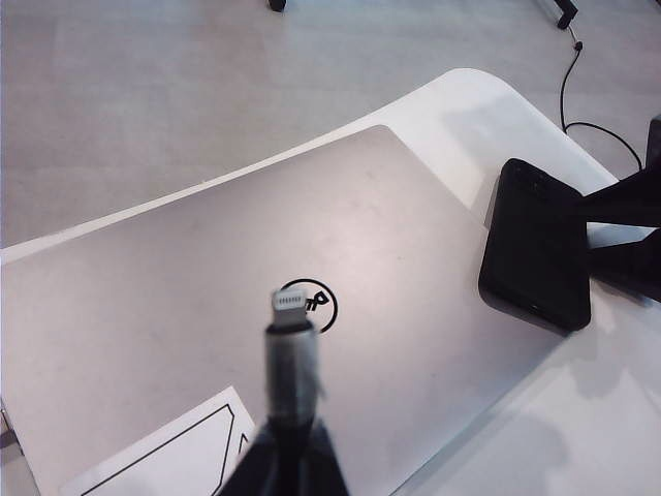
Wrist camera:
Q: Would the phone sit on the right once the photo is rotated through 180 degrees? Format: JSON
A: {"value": "no"}
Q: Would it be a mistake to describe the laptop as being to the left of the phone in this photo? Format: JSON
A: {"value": "no"}
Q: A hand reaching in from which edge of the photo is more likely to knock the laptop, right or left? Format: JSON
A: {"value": "left"}
